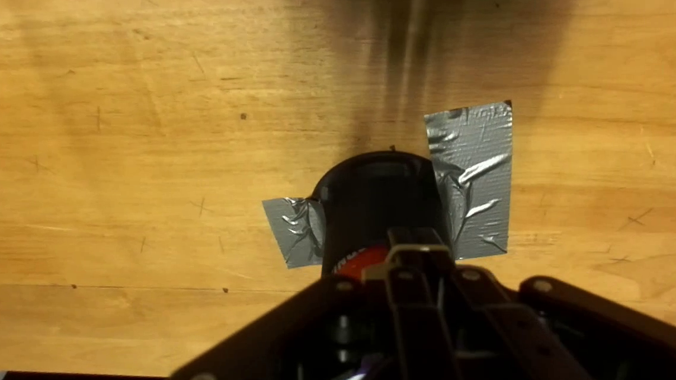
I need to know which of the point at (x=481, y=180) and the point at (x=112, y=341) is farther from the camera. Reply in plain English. In terms of distance to the camera, between the point at (x=481, y=180) and the point at (x=112, y=341) the larger belongs to the point at (x=112, y=341).
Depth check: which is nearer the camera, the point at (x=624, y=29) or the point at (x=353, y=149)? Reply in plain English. Comparing the point at (x=624, y=29) with the point at (x=353, y=149), the nearer to the camera is the point at (x=624, y=29).
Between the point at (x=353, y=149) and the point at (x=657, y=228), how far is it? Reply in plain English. The distance separating the point at (x=657, y=228) and the point at (x=353, y=149) is roughly 217 mm.
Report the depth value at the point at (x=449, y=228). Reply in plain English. The distance from the camera to the point at (x=449, y=228) is 302 mm.
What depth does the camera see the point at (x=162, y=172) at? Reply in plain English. From the lens, the point at (x=162, y=172) is about 293 mm away.
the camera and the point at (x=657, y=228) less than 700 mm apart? Yes.
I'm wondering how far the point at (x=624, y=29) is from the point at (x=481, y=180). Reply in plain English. As the crow flies, the point at (x=481, y=180) to the point at (x=624, y=29) is 109 mm.
